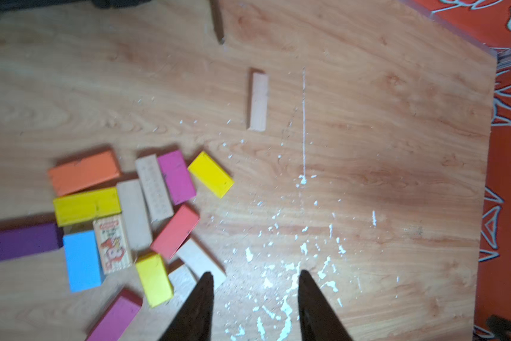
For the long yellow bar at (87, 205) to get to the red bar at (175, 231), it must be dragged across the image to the right.
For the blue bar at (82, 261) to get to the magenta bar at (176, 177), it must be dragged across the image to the right.
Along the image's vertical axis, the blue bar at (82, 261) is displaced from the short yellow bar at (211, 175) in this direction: down.
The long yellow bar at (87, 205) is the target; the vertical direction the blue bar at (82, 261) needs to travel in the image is up.
